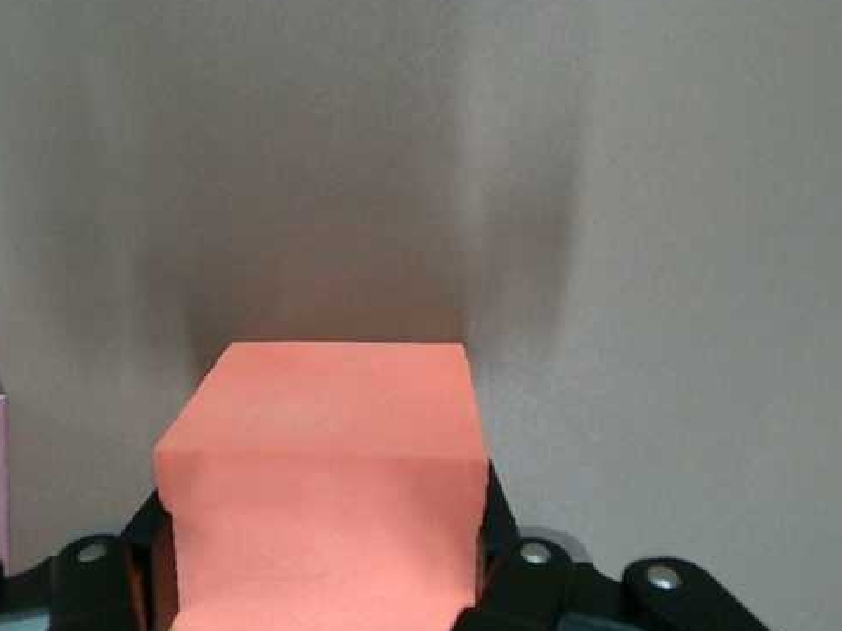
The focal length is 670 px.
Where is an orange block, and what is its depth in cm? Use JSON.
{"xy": [323, 467], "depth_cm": 12.3}
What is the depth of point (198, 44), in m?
0.163
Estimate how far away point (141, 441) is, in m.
0.186
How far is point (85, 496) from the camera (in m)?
0.190
